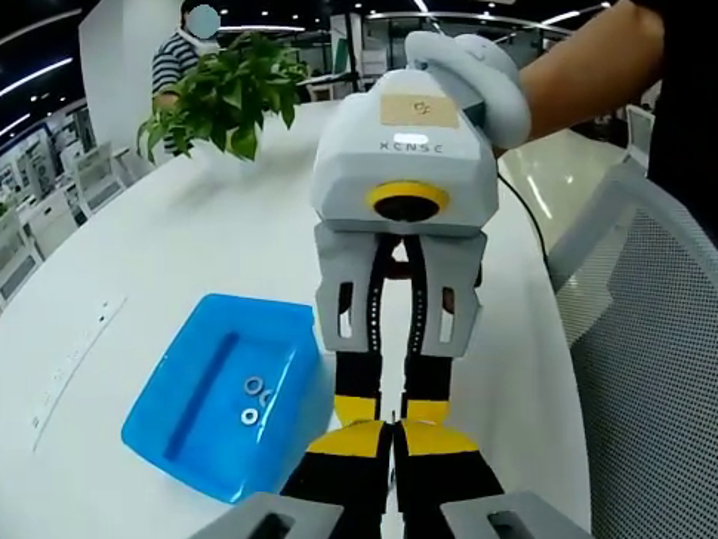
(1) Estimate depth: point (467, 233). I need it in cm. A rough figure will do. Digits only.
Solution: 14
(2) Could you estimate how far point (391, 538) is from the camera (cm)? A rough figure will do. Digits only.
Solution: 15
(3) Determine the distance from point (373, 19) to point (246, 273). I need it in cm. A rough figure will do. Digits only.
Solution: 618
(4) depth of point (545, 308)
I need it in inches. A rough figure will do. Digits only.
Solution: 11
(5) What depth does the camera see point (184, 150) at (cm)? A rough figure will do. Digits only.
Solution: 59
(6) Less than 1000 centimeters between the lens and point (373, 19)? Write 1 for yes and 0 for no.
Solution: 1
